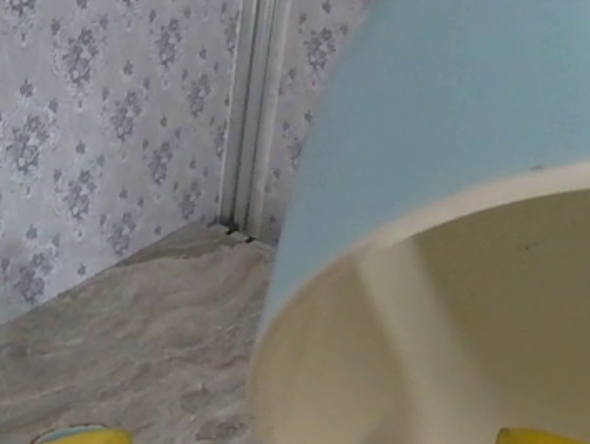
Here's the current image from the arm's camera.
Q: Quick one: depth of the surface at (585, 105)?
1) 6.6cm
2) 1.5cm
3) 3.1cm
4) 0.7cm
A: 1
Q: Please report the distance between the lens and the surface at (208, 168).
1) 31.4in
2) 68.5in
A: 1
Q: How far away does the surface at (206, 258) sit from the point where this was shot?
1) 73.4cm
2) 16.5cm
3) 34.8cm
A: 1
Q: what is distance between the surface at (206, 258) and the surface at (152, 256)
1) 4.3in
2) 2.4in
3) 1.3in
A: 2
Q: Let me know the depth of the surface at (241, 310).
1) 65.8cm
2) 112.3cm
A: 1
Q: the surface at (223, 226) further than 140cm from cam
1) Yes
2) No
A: 2
